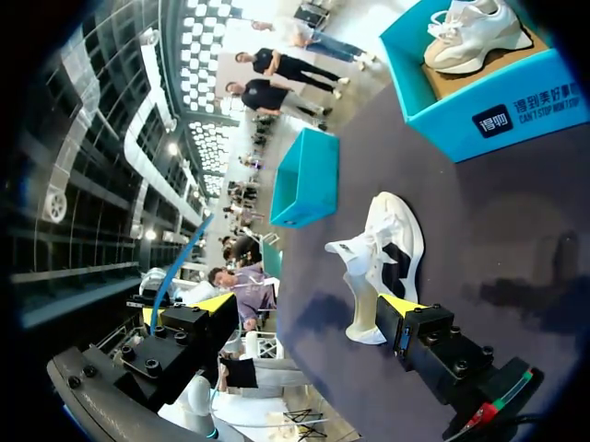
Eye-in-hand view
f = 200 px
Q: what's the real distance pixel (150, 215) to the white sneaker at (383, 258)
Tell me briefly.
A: About 7.17 meters, straight-line.
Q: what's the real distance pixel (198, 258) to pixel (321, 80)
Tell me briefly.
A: About 6.78 meters, straight-line.
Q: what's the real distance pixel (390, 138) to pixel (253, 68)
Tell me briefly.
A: About 2.76 meters, straight-line.
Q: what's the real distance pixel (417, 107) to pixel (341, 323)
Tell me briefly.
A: About 0.53 meters, straight-line.
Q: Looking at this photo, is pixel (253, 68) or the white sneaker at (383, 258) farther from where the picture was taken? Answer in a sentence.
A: Pixel (253, 68) is the farther one.
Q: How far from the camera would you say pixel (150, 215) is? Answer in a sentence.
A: It's roughly 4.97 meters from the lens.
